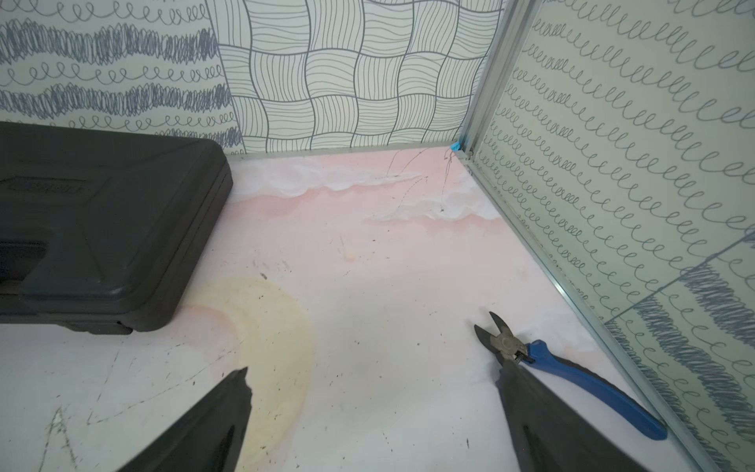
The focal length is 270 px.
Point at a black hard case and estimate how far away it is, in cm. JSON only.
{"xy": [102, 229], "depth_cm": 20.1}
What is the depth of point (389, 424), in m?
0.200
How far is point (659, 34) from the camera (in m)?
0.245
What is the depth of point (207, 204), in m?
0.268
